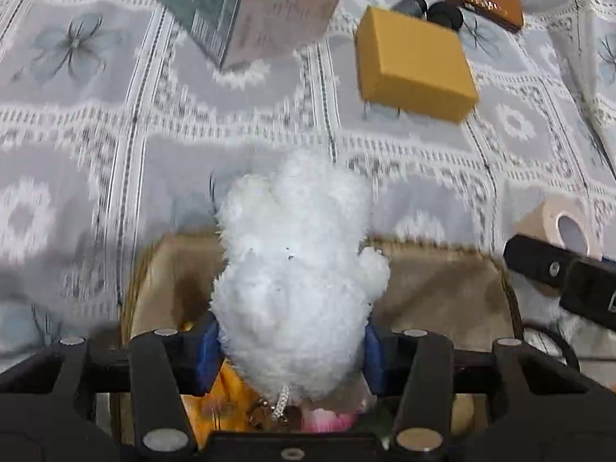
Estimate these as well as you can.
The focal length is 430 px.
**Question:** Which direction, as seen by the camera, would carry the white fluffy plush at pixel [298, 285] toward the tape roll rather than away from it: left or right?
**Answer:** right

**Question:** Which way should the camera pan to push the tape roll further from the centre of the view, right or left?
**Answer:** left

